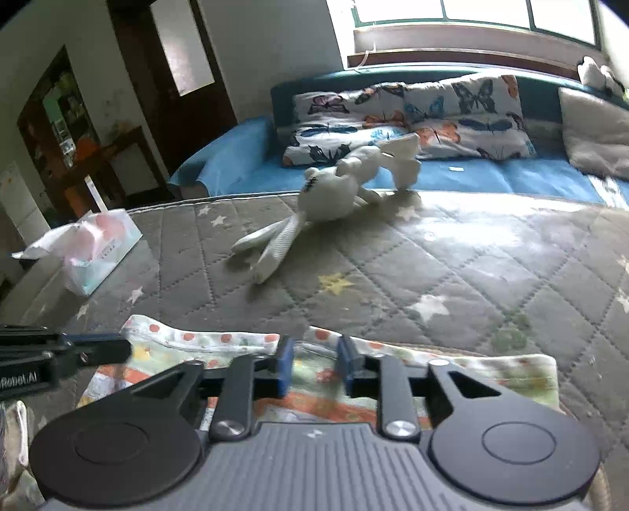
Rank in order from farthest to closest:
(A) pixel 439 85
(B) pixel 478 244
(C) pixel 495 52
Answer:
1. (C) pixel 495 52
2. (A) pixel 439 85
3. (B) pixel 478 244

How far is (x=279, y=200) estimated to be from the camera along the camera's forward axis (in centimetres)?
34.4

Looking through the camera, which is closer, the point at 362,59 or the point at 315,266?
the point at 315,266

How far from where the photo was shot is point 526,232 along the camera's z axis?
211 mm

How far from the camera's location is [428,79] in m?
1.144

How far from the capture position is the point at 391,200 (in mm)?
290

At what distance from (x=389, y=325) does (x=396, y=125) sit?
1.306 meters

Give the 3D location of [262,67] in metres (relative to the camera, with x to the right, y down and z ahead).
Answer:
(-0.324, -1.242, 1.432)

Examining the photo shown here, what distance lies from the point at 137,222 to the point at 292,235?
33.6cm

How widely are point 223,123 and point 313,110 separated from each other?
3.070 ft

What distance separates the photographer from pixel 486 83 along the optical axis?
97.4cm

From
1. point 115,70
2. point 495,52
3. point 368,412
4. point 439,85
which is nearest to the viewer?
point 368,412

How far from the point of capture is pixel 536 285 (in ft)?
0.557

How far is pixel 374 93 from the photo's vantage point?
1210mm

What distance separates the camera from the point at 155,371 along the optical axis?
17.8 centimetres

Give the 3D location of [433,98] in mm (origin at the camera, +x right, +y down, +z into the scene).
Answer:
(549, -802, 1100)

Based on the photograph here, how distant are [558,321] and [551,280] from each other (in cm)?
4.0

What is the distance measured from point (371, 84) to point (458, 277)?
144.7 cm

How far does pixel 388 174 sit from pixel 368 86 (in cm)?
129.2

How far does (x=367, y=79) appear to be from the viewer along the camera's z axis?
1.250 m

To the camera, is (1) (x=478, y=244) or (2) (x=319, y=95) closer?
(1) (x=478, y=244)

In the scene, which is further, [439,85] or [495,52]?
[495,52]

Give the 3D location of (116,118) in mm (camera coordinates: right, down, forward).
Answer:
(-1795, -1378, 1904)
